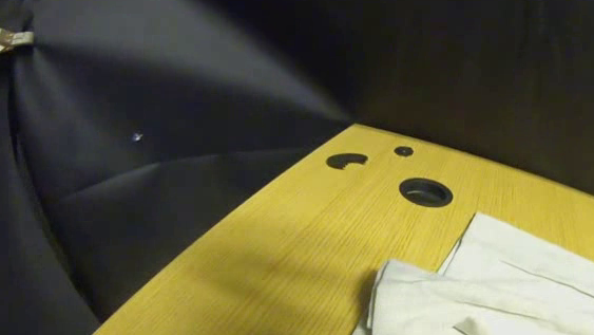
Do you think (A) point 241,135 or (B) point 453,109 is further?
(A) point 241,135

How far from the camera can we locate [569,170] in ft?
1.039

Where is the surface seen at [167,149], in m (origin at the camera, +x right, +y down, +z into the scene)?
(-0.194, -0.038, 0.481)

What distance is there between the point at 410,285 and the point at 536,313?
88 millimetres

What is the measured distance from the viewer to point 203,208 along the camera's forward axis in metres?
0.503

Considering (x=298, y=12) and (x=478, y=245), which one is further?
(x=298, y=12)

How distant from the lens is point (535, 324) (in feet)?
0.469

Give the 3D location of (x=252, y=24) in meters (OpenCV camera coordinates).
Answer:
(-0.068, -0.212, 0.407)

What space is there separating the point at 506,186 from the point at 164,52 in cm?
48.0

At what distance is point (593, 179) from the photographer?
0.978 ft

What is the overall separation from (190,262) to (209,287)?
3.3cm

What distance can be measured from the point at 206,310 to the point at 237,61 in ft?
1.168

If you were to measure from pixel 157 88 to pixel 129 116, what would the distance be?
61 millimetres

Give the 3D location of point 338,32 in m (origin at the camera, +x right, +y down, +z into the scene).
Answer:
(0.038, -0.183, 0.372)

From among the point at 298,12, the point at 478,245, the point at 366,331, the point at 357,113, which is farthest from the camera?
the point at 357,113

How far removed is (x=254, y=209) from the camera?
29.7 cm

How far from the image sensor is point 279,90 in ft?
1.499

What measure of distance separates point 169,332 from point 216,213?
1.092 feet

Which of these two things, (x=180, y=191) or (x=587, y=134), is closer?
(x=587, y=134)

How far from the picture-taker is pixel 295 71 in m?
0.435

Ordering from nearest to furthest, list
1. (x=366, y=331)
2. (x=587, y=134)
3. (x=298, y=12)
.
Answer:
(x=366, y=331) → (x=587, y=134) → (x=298, y=12)

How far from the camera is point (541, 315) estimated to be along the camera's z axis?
0.489 feet

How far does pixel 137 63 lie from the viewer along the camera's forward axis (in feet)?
1.364
